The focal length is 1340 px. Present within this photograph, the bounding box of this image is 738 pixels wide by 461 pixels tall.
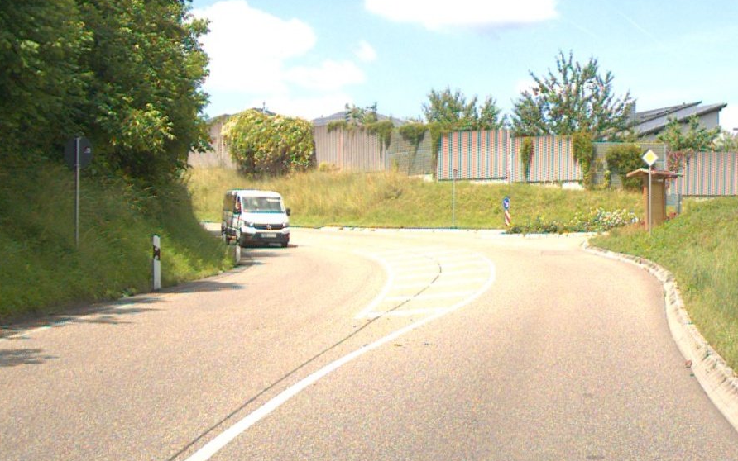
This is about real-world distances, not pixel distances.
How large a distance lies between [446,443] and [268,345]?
6.67m

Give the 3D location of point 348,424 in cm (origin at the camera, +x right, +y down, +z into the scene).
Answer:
(-14, 135, 980)

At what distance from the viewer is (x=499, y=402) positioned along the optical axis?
35.7 ft

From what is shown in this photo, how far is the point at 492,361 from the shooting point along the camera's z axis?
45.9ft

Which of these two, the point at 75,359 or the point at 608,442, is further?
the point at 75,359

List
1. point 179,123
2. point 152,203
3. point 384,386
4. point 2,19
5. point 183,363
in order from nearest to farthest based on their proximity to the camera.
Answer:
point 384,386
point 183,363
point 2,19
point 152,203
point 179,123

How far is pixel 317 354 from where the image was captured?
14502 millimetres

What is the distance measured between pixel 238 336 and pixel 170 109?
2409cm

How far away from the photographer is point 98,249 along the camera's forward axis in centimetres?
2807

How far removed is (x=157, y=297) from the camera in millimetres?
24409

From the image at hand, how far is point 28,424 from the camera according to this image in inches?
378

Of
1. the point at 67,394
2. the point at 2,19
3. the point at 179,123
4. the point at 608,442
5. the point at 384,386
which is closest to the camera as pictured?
the point at 608,442

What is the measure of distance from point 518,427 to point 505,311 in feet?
37.7

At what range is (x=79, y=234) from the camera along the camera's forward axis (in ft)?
85.3

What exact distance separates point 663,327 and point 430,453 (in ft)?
34.0

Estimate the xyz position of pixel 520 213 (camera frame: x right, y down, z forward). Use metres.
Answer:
(8.96, -0.93, 78.36)

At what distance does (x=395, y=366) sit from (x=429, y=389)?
175cm

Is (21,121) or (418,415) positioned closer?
(418,415)

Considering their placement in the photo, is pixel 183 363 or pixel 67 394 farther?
pixel 183 363

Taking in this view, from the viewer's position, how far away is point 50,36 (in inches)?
995

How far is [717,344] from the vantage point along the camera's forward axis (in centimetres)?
1432

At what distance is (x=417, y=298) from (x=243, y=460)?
1591 centimetres

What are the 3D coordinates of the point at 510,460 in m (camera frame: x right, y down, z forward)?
(0.88, 1.37, 8.33)
